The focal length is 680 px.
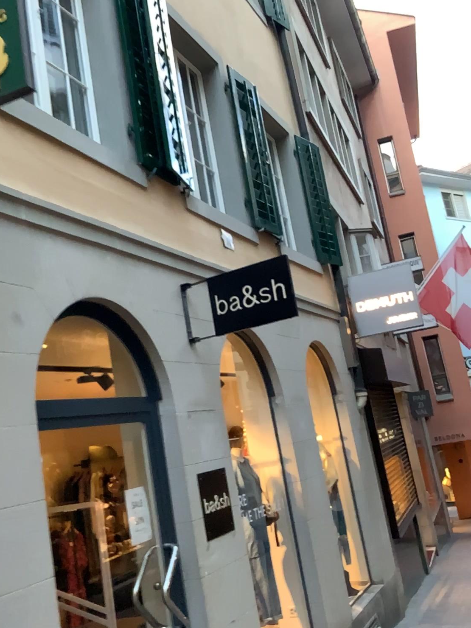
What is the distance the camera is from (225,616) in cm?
407

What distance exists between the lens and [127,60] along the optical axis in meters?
4.71

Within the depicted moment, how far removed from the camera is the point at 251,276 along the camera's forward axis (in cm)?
460

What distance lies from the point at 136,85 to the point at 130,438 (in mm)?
2405

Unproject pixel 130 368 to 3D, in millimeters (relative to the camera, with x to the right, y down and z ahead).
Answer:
(-653, 339, 4230)

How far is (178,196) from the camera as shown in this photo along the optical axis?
4.85 meters

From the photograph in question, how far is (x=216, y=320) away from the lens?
177 inches

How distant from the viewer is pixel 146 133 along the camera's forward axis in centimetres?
463

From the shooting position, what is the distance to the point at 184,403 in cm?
429

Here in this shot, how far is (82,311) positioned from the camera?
369 cm

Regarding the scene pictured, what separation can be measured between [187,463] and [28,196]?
1.90 m

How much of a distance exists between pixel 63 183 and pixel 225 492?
2214 millimetres

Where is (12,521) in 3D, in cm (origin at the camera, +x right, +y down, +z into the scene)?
(-90, 84, 275)

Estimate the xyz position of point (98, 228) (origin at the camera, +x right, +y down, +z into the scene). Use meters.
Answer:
(-0.77, -0.48, 3.81)

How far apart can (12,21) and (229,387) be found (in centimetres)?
310

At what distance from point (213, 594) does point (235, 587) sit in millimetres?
159

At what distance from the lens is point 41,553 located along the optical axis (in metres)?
2.82
